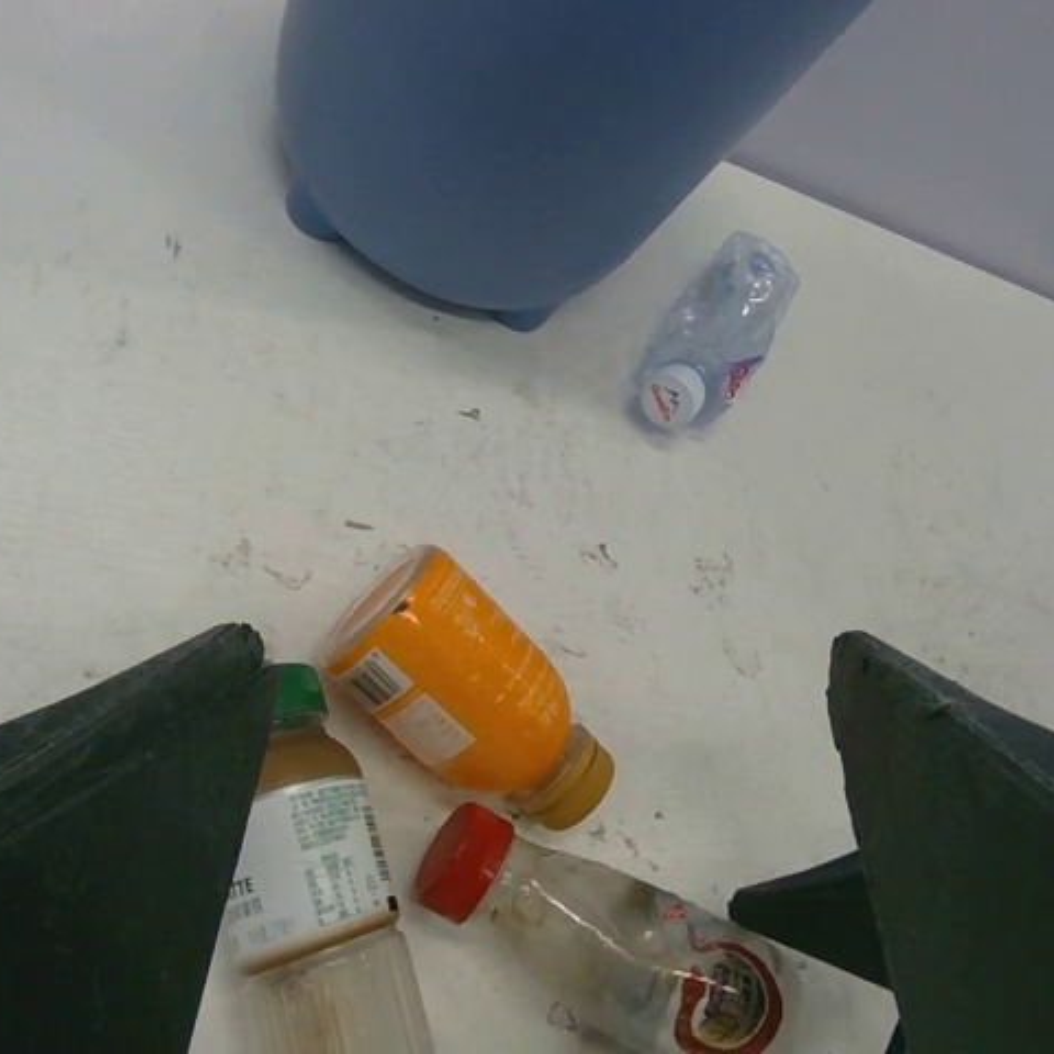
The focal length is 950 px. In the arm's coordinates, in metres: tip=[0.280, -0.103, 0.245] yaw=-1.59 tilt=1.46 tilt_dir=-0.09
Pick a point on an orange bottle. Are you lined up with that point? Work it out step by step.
Orange bottle: at (464, 681)
Going straight down, the gripper lands at: (215, 902)
Offset right in the image ≈ 0.058 m
Offset up in the image ≈ 0.070 m
Image right, in the arm's axes = (cos(yaw), sin(yaw)) = (cos(-1.59), sin(-1.59)) = (-0.019, -1.000)
Image up, in the arm's axes = (-sin(yaw), cos(yaw)) = (1.000, -0.019)
Move = offset right × image right + offset up × image up = 0.058 × (-0.019, -1.000) + 0.070 × (1.000, -0.019) = (0.069, -0.059) m
Target = tip + move = (0.280, -0.103) + (0.069, -0.059) = (0.349, -0.162) m
Distance to move = √(0.069² + (-0.059)²) = 0.091 m
Lined up (within 0.02 m)? 0.091 ≥ 0.02, so no
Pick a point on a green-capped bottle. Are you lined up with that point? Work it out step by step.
Green-capped bottle: at (310, 846)
Going straight down, the gripper lands at: (215, 902)
Offset right in the image ≈ 0.016 m
Offset up in the image ≈ 0.010 m
Image right, in the arm's axes = (cos(yaw), sin(yaw)) = (cos(-1.59), sin(-1.59)) = (-0.019, -1.000)
Image up, in the arm's axes = (-sin(yaw), cos(yaw)) = (1.000, -0.019)
Move = offset right × image right + offset up × image up = 0.016 × (-0.019, -1.000) + 0.010 × (1.000, -0.019) = (0.010, -0.016) m
Target = tip + move = (0.280, -0.103) + (0.010, -0.016) = (0.290, -0.119) m
Distance to move = √(0.010² + (-0.016)²) = 0.019 m
Lined up (within 0.02 m)? 0.019 < 0.02, so yes
